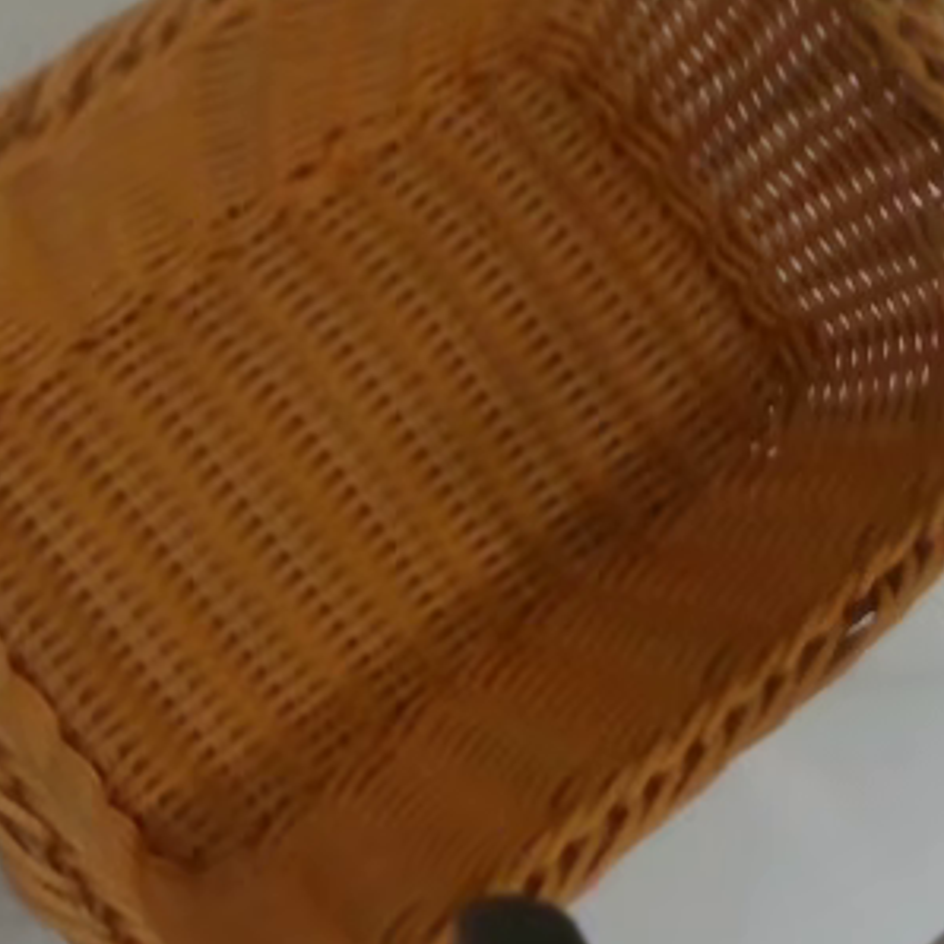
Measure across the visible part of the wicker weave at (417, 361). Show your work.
True size ~ 20.8 cm
Edges: (141, 6), (726, 759)
Size in pixels = sqrt((726 - 141)**2 + (759 - 6)**2) = 954 px
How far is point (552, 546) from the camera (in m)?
0.51
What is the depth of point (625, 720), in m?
0.45
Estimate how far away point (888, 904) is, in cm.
53.4
